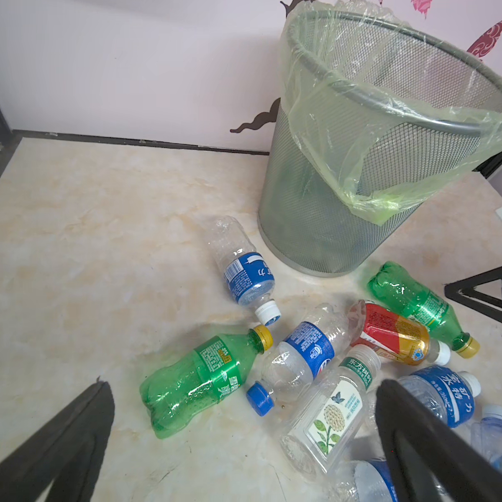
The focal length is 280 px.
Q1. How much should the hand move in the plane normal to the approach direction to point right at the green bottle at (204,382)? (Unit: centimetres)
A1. The gripper should go 3.7 cm left and 17.2 cm down.

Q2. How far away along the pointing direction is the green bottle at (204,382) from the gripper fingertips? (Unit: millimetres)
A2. Looks like 141 mm.

